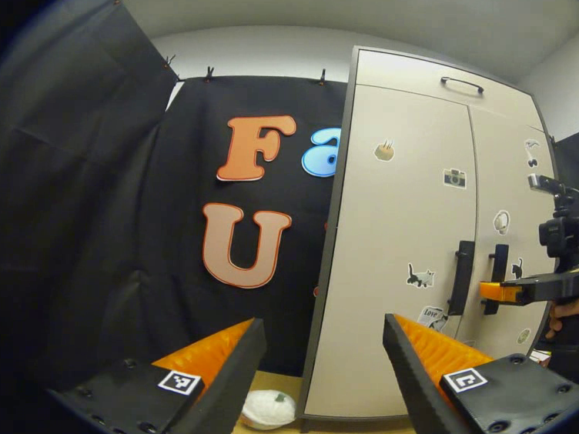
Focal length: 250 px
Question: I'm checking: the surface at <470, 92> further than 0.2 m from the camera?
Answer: yes

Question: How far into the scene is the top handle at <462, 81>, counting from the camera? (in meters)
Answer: 0.399 m

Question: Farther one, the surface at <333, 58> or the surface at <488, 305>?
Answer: the surface at <333, 58>

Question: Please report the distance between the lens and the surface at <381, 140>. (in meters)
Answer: 0.408 m

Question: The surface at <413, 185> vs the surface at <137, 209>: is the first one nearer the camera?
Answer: yes

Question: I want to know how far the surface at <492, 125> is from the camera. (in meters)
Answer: 0.377 m

